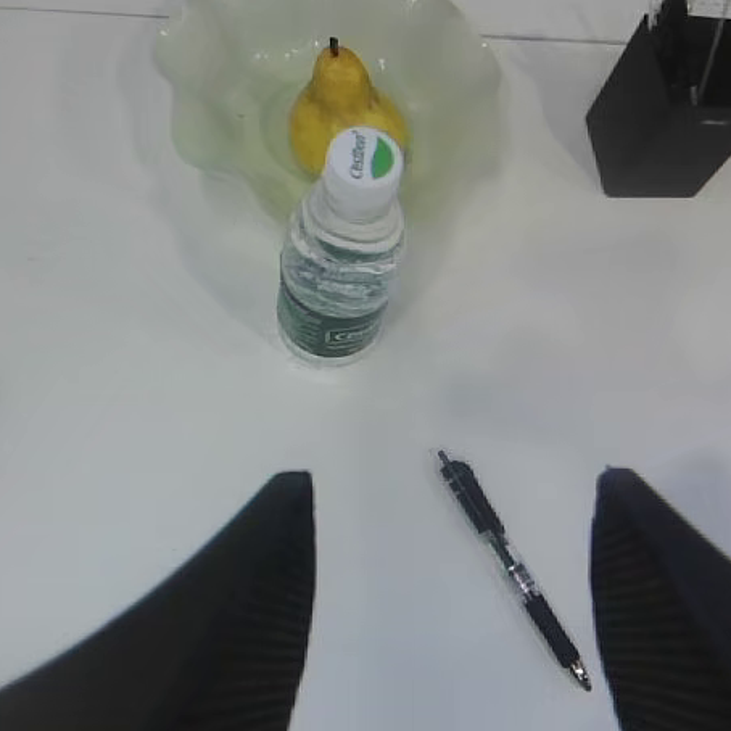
Sharing only one half of the picture, right or left, which half would mostly show the pen holder at pixel column 659, row 144?
[a] left
[b] right

b

If the pen holder at pixel column 659, row 144 were pushed sideways toward the image's middle, would it go right or left?
[a] left
[b] right

a

